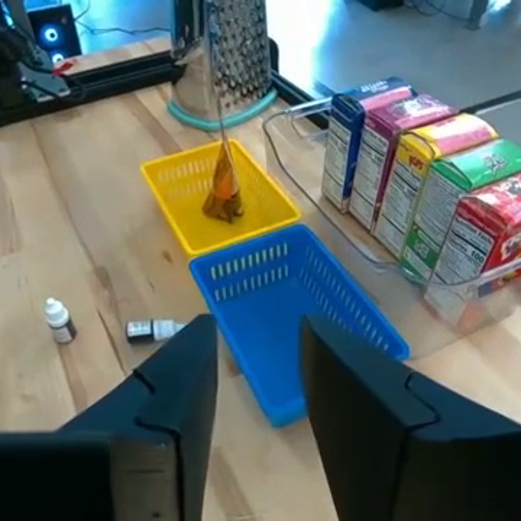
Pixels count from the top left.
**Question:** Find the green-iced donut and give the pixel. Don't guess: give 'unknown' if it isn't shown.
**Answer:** unknown

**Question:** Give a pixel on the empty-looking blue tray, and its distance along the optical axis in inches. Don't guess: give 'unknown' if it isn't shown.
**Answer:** [291, 303], 16.9in

